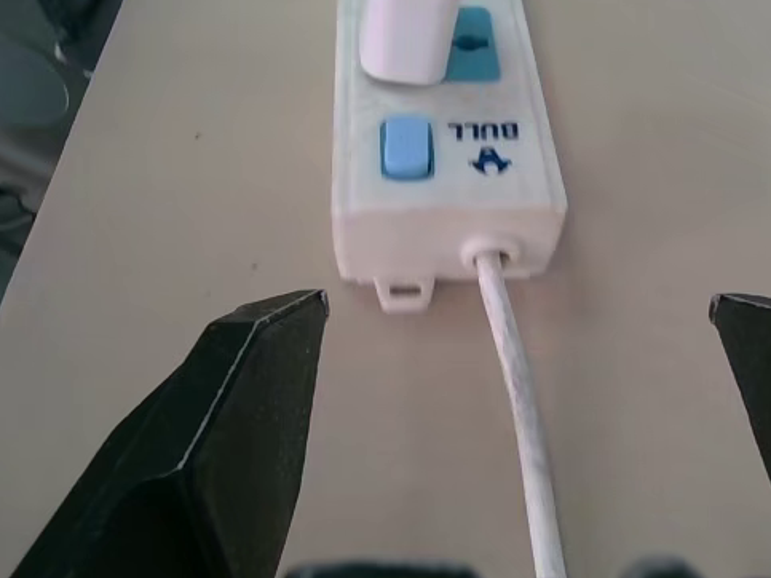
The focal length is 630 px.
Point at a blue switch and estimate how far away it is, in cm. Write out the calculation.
Location: (404, 147)
Edge pixels: (380, 148), (431, 148)
Apparent size = 431 - 380 = 51 px
Actual size ≈ 1.2 cm
Depth = focal length * actual size / apparent size = 630 * 1.2 / 51 = 14.8 cm
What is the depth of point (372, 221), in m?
0.15
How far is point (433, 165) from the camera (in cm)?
15.6
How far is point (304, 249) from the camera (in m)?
0.18
